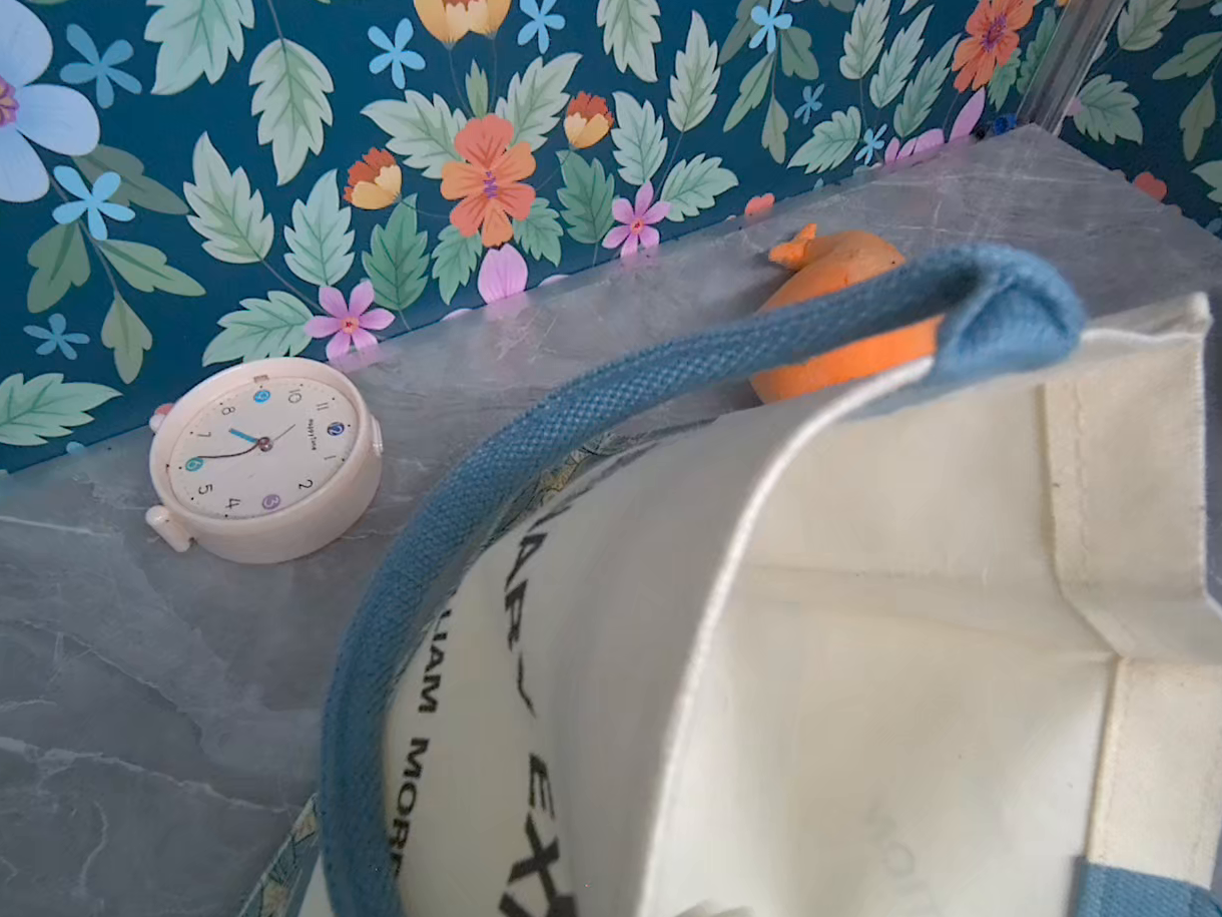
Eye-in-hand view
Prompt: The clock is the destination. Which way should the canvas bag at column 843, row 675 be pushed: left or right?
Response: left

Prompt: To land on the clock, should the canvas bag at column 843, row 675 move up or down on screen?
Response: up

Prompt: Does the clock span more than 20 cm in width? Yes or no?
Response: No

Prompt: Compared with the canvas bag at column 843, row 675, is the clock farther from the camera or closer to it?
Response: farther

